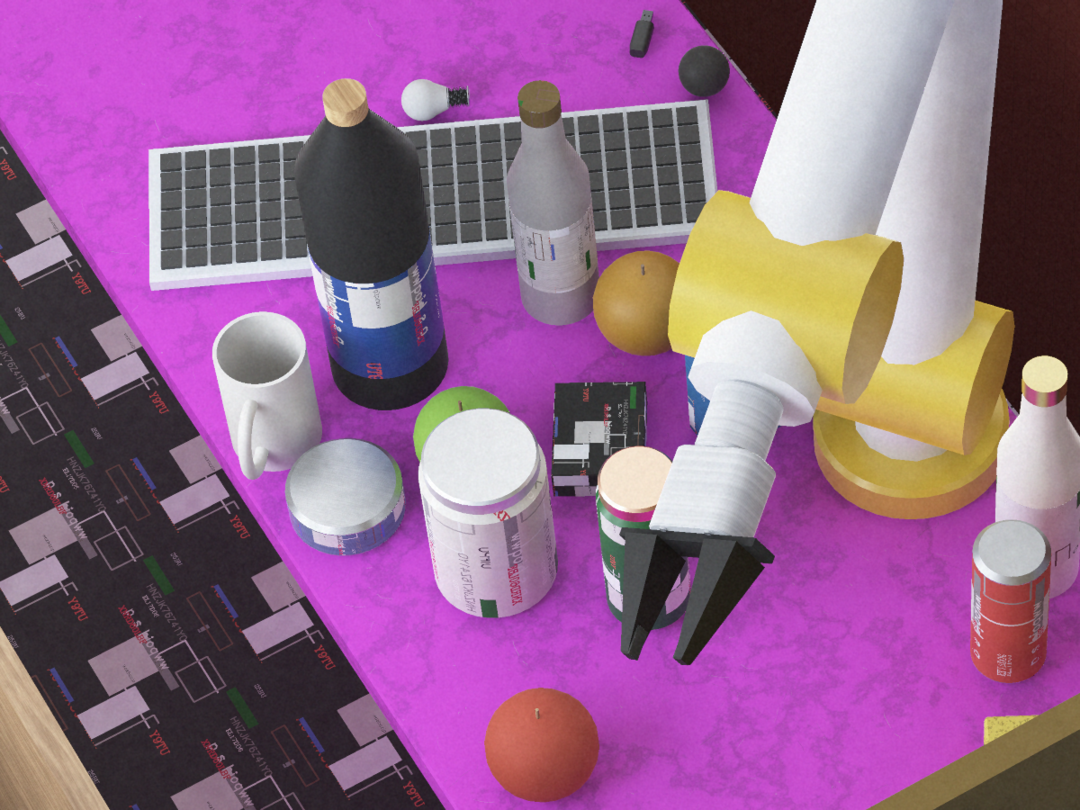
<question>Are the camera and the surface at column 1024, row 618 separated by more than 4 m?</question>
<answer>No.</answer>
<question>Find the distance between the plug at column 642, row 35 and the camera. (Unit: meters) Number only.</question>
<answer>3.28</answer>
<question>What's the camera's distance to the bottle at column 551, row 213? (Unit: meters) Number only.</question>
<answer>3.03</answer>
